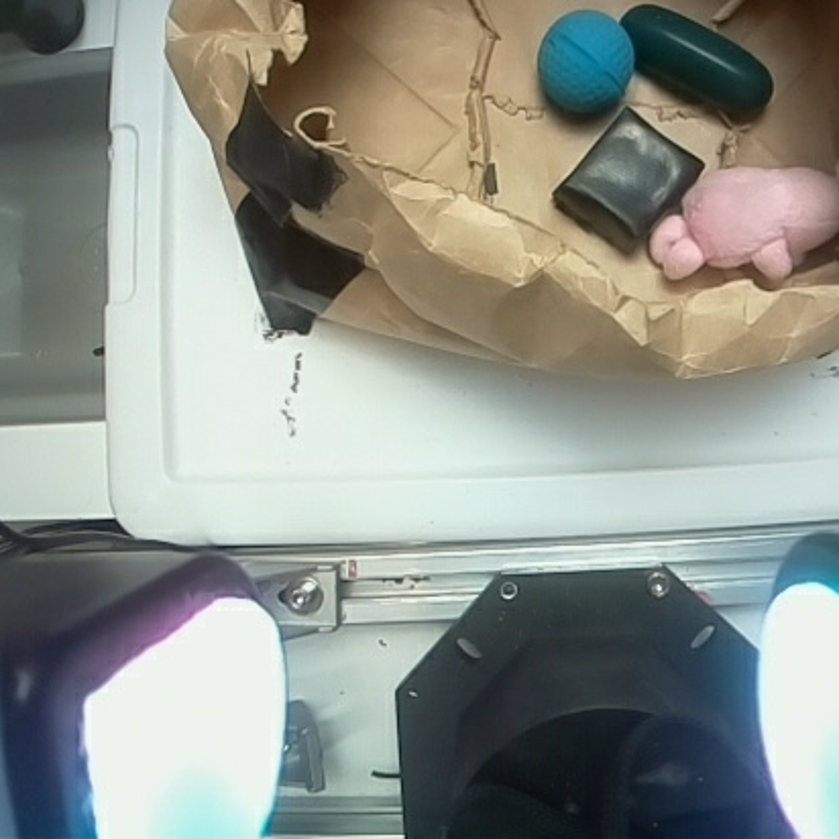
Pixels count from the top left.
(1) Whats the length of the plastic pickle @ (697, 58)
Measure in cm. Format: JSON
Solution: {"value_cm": 7.0}
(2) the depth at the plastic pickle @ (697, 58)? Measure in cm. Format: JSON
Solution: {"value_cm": 28.2}
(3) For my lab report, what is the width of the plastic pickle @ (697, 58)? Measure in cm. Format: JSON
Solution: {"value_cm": 3.0}
